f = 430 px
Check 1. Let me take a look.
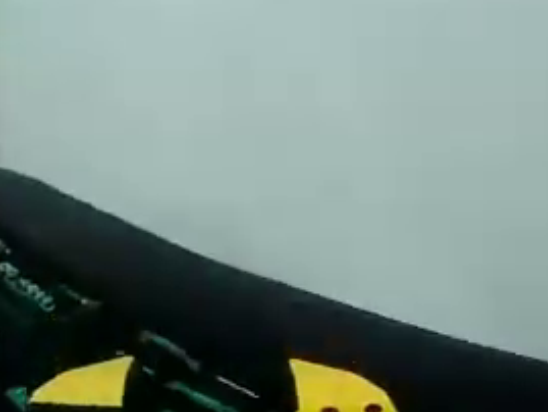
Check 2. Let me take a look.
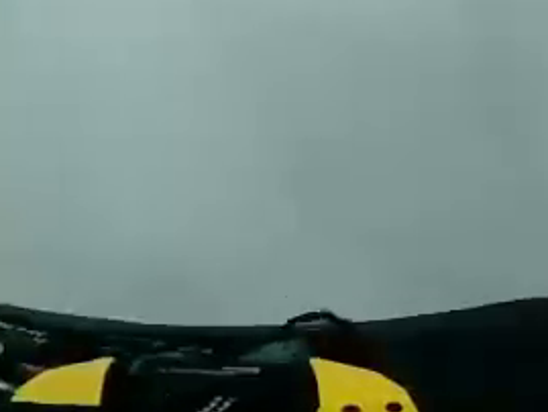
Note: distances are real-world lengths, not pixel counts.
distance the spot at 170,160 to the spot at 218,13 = 25.3 cm
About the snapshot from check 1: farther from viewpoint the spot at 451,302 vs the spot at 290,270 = the spot at 290,270
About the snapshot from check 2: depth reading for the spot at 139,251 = 71.6 cm
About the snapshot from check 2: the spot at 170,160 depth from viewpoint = 68.2 cm
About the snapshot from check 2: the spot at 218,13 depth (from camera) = 63.5 cm
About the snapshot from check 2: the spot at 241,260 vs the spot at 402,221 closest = the spot at 402,221
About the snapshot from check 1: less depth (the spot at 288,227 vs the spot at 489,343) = the spot at 489,343
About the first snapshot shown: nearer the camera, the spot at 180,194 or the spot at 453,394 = the spot at 453,394
